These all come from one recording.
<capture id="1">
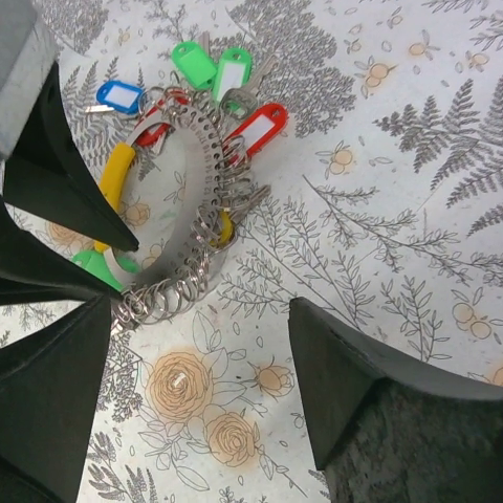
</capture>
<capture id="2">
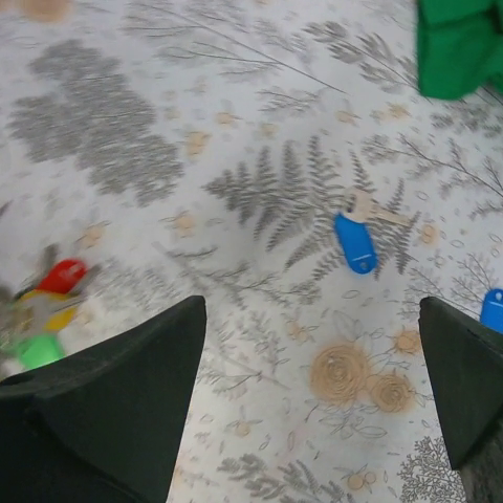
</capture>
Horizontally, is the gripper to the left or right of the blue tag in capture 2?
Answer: Left.
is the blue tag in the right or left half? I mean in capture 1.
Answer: Left.
